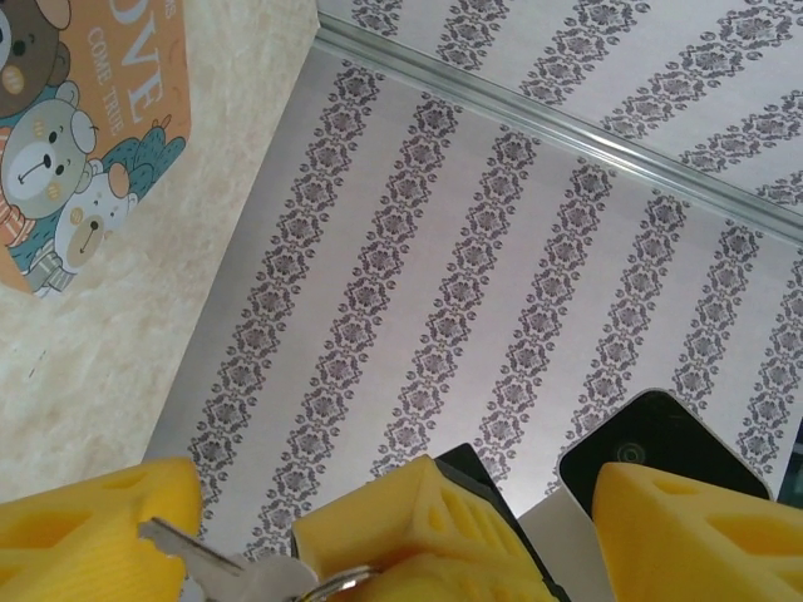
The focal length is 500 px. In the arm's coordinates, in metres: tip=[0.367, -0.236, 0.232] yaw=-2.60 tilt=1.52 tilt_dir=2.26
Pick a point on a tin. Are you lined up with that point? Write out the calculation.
Tin: pixel (75, 126)
Going straight down, the gripper lands at: (397, 485)
Gap right in the image ≈ 0.023 m (as if seen from straight overhead; perspective puts the point's pixel left of the landing spot)
Gap up in the image ≈ -0.115 m (as if seen from straight overhead; perspective puts the point's pixel above the landing spot)
Image right, in the arm's axes = (cos(yaw), sin(yaw)) = (cos(-2.60), sin(-2.60)) = (-0.857, -0.516)
Image up, in the arm's axes = (-sin(yaw), cos(yaw)) = (0.516, -0.857)
Move = gap right × image right + gap up × image up = 0.023 × (-0.857, -0.516) + (-0.115) × (0.516, -0.857) = (-0.079, 0.087) m
New position = tip + move = (0.367, -0.236) + (-0.079, 0.087) = (0.288, -0.149) m
Distance to move = √((-0.079)² + 0.087²) = 0.118 m
Lined up (within 0.02 m)? 0.118 ≥ 0.02, so no
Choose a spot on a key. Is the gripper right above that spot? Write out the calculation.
Key: pixel (213, 558)
Going straight down, the gripper lands at: (397, 485)
Gap right in the image ≈ -0.006 m
Gap up in the image ≈ 0.022 m (as if seen from straight overhead; perspective puts the point's pixel below the landing spot)
Image right, in the arm's axes = (cos(yaw), sin(yaw)) = (cos(-2.60), sin(-2.60)) = (-0.857, -0.516)
Image up, in the arm's axes = (-sin(yaw), cos(yaw)) = (0.516, -0.857)
Move = gap right × image right + gap up × image up = -0.006 × (-0.857, -0.516) + 0.022 × (0.516, -0.857) = (0.016, -0.016) m
New position = tip + move = (0.367, -0.236) + (0.016, -0.016) = (0.383, -0.252) m
Distance to move = √(0.016² + (-0.016)²) = 0.023 m
Lined up (within 0.02 m)? 0.023 ≥ 0.02, so no
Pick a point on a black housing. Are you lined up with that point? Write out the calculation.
Black housing: pixel (659, 439)
Going straight down, the gripper lands at: (397, 485)
Gap right in the image ≈ 0.011 m
Gap up in the image ≈ -0.043 m (as if seen from straight overhead; perspective puts the point's pixel above the landing spot)
Image right, in the arm's axes = (cos(yaw), sin(yaw)) = (cos(-2.60), sin(-2.60)) = (-0.857, -0.516)
Image up, in the arm's axes = (-sin(yaw), cos(yaw)) = (0.516, -0.857)
Move = gap right × image right + gap up × image up = 0.011 × (-0.857, -0.516) + (-0.043) × (0.516, -0.857) = (-0.032, 0.031) m
New position = tip + move = (0.367, -0.236) + (-0.032, 0.031) = (0.335, -0.205) m
Distance to move = √((-0.032)² + 0.031²) = 0.045 m
Lined up (within 0.02 m)? 0.045 ≥ 0.02, so no
